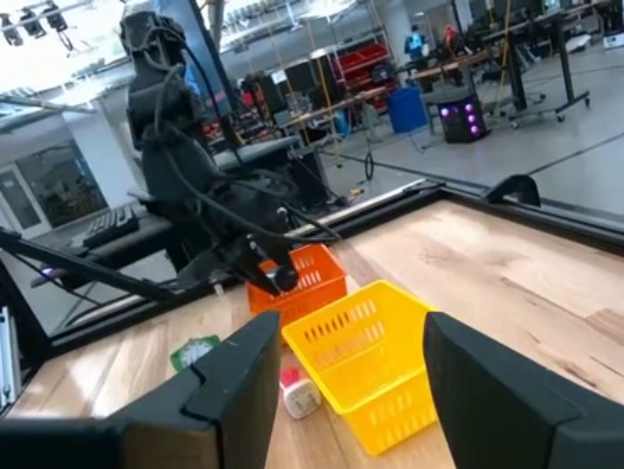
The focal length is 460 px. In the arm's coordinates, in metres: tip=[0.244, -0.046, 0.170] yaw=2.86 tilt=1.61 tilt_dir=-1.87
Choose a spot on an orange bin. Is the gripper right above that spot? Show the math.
Orange bin: at (320, 290)
Spot straight below the gripper: below the image
Offset right in the image ≈ -0.046 m
Offset up in the image ≈ 0.356 m
Image right, in the arm's axes = (cos(yaw), sin(yaw)) = (cos(2.86), sin(2.86)) = (-0.961, 0.278)
Image up, in the arm's axes = (-sin(yaw), cos(yaw)) = (-0.278, -0.961)
Move = offset right * image right + offset up * image up = -0.046 * (-0.961, 0.278) + 0.356 * (-0.278, -0.961) = (-0.055, -0.355) m
Target = tip + move = (0.244, -0.046) + (-0.055, -0.355) = (0.189, -0.401) m
Length of the move = sqrt((-0.055)^2 + (-0.355)^2) = 0.359 m
Lined up (within 0.02 m)? 0.359 >= 0.02, so no
